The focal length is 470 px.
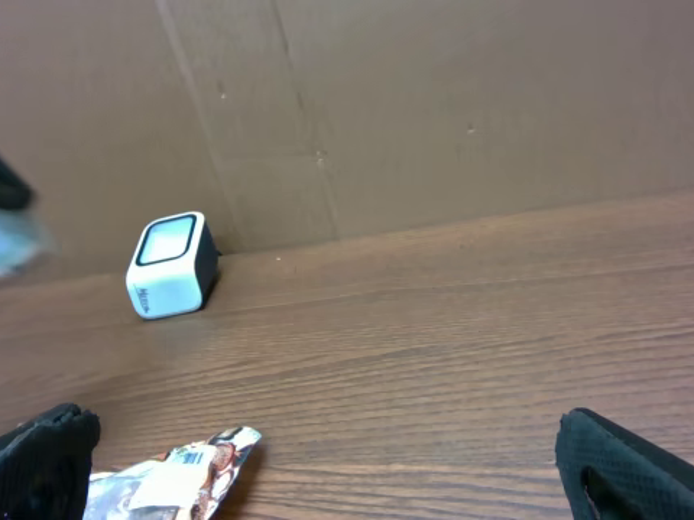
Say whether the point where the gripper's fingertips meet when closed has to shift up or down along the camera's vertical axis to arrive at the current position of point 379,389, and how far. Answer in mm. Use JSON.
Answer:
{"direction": "down", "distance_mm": 68}

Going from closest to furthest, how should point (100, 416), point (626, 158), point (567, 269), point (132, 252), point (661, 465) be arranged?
point (661, 465) < point (100, 416) < point (567, 269) < point (626, 158) < point (132, 252)

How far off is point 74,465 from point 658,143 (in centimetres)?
62.5

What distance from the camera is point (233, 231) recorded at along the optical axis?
692mm

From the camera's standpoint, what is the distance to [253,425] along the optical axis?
366 mm

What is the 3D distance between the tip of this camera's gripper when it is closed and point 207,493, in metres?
0.227

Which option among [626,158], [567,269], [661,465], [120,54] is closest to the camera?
[661,465]

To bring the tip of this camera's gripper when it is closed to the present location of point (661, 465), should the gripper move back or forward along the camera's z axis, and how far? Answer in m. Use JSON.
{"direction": "back", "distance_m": 0.026}

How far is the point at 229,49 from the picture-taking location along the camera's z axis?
1.856 ft

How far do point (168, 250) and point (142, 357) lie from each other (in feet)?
0.451

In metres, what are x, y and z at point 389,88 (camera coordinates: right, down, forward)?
(0.050, -0.203, 0.554)

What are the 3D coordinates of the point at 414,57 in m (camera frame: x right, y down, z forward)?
(0.076, -0.231, 0.533)

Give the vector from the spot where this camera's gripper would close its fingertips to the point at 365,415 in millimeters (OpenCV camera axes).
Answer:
(16, 81, 254)

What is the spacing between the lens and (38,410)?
1.481 feet

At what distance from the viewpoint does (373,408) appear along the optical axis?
354 millimetres

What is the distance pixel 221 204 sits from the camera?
2.211 ft

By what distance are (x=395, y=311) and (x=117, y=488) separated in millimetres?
275

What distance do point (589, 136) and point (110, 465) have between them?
583 millimetres

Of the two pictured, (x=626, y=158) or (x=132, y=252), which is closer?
(x=626, y=158)

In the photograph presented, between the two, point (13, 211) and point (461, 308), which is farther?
point (461, 308)

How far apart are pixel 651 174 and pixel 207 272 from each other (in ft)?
1.797

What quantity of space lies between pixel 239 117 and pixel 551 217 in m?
0.410

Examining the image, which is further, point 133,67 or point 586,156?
point 133,67

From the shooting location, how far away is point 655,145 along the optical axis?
534mm

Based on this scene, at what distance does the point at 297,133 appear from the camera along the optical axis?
1.972ft

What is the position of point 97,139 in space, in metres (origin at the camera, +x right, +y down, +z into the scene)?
(-0.359, -0.173, 0.660)

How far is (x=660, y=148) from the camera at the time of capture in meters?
0.534
